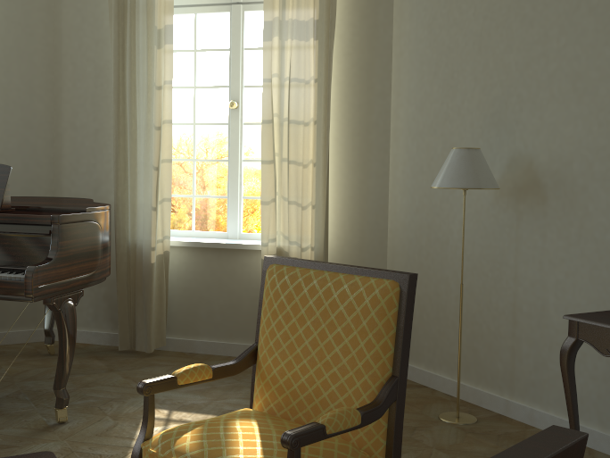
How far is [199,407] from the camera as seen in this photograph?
468 centimetres

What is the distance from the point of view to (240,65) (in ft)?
20.1

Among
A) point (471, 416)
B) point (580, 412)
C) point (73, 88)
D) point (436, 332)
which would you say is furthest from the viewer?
point (73, 88)

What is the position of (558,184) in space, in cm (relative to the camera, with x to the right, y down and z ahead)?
(137, -24, 437)

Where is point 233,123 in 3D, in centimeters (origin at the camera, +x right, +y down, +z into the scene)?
(-56, -83, 617)

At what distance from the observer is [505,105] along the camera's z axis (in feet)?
15.4

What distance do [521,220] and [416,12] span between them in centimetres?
165

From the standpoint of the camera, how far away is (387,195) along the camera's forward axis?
5.64m

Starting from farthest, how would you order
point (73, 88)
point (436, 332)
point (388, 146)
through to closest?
point (73, 88) → point (388, 146) → point (436, 332)

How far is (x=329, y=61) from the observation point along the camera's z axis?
18.1 feet

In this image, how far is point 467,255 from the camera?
16.3 ft

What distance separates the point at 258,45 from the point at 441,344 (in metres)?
2.66

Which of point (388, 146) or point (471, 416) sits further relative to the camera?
point (388, 146)

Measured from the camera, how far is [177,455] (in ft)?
7.92

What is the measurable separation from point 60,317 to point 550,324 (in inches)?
105

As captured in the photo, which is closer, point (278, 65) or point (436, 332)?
point (436, 332)

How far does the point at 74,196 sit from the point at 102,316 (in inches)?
38.6

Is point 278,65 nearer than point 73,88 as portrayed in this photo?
Yes

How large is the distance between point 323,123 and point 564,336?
2195 millimetres

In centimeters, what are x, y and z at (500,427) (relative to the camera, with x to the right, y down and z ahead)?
(109, 110, 451)

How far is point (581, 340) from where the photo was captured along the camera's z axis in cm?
362

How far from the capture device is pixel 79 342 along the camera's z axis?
6.27m

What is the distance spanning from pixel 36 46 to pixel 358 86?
2.58m
